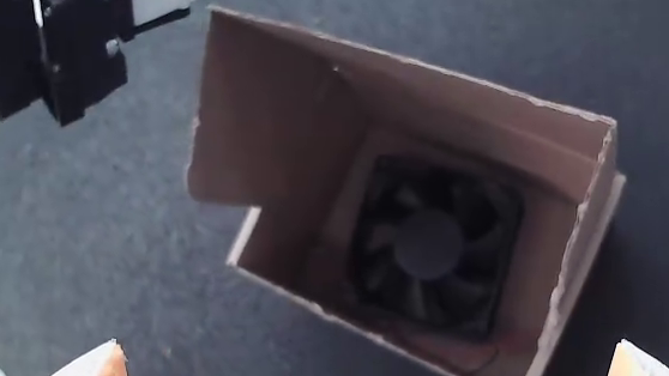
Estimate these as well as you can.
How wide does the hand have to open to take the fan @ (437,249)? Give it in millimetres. About 93 mm.
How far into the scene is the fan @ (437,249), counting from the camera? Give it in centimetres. I'd say 38.2 cm.
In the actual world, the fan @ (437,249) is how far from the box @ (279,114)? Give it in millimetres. The distance is about 122 mm.
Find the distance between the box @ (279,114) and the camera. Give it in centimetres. Roughly 32.7 cm.
